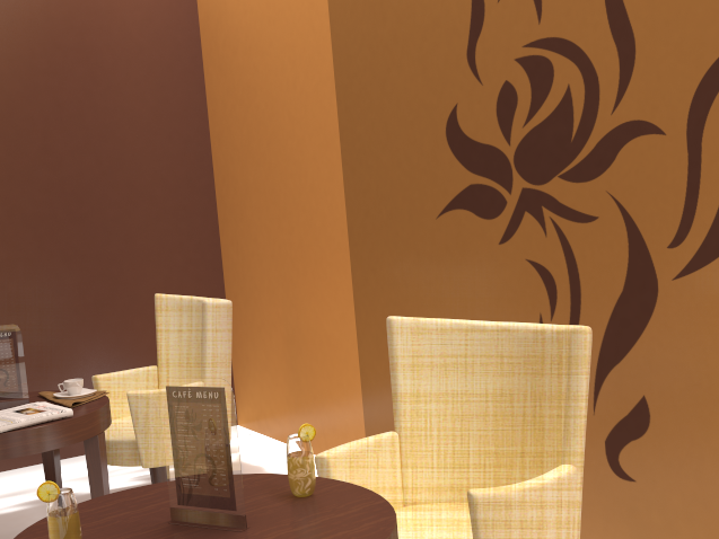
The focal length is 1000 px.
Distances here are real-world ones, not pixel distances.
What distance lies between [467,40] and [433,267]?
0.89 m

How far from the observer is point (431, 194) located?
13.0ft

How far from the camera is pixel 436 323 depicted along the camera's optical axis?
3.02 metres

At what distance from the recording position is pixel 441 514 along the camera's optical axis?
2862 mm

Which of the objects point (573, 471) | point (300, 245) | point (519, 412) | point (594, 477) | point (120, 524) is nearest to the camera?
point (120, 524)

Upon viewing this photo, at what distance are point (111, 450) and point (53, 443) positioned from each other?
67 centimetres

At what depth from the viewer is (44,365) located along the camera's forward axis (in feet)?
17.5

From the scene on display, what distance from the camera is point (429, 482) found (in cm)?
299

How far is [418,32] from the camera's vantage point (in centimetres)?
393

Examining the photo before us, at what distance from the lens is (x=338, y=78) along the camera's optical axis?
4.49 meters

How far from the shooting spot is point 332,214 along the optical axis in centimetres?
467

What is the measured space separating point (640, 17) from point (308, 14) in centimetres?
203

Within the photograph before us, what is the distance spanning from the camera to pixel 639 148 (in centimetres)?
304

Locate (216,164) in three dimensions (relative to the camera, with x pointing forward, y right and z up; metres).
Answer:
(5.80, -0.84, 0.62)

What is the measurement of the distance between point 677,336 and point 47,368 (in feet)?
11.6

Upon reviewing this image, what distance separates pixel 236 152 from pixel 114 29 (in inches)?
38.4

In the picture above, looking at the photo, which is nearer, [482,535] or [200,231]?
[482,535]

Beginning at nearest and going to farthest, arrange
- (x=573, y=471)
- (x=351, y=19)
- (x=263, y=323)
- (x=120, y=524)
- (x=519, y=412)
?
(x=120, y=524), (x=573, y=471), (x=519, y=412), (x=351, y=19), (x=263, y=323)

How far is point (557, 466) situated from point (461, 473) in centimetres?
36

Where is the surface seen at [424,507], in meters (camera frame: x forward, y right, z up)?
(2.93, 0.19, -0.70)

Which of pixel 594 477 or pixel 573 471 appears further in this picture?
pixel 594 477

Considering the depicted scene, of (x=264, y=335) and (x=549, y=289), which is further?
(x=264, y=335)

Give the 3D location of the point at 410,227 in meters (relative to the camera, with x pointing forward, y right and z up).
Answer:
(4.12, 0.20, 0.17)
